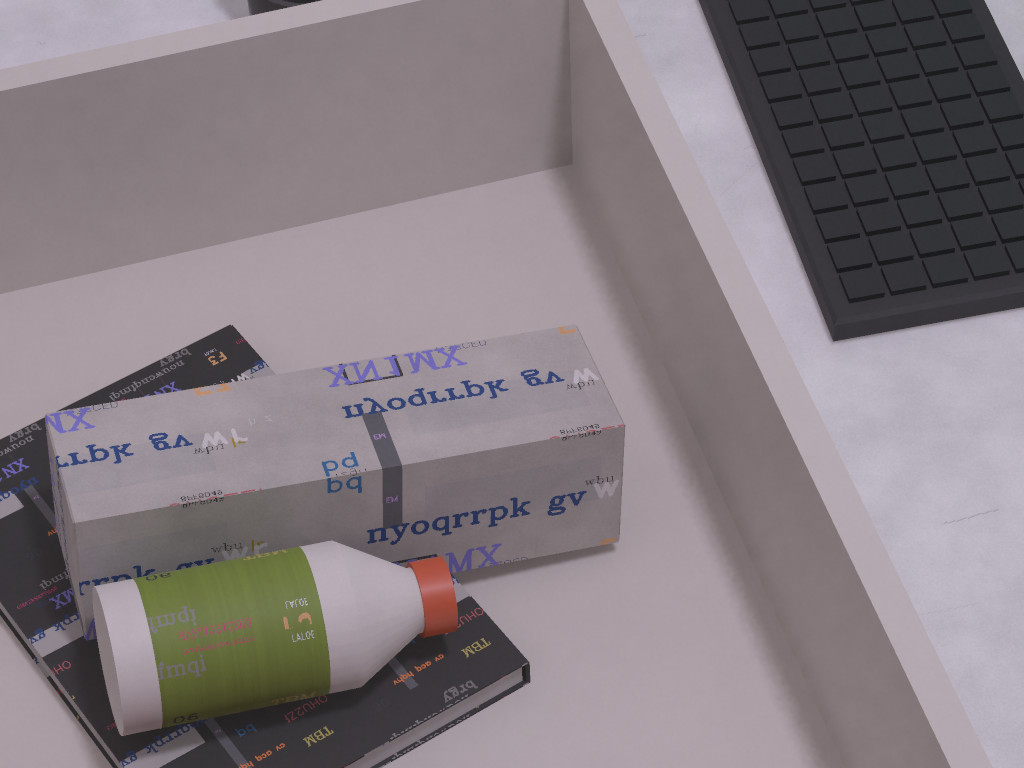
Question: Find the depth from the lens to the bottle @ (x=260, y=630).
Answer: around 1.2 m

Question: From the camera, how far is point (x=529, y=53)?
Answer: around 1.4 m

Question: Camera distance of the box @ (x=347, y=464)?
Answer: around 1.2 m

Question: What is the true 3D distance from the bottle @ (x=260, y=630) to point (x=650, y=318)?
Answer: around 0.3 m

